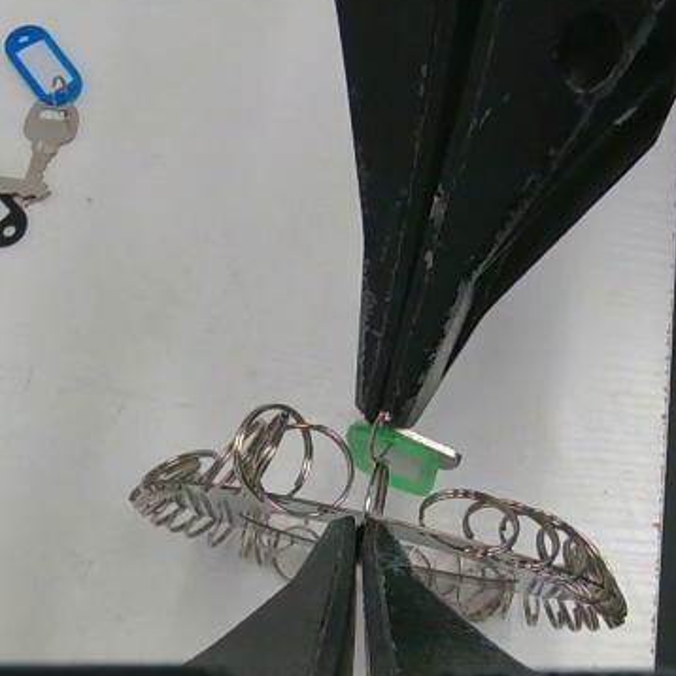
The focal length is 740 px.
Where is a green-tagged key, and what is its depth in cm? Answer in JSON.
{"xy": [414, 459], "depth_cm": 14.9}
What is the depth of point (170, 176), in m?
0.331
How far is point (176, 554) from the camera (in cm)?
29.7
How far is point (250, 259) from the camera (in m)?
0.321
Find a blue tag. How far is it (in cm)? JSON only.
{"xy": [33, 51], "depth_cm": 34.2}
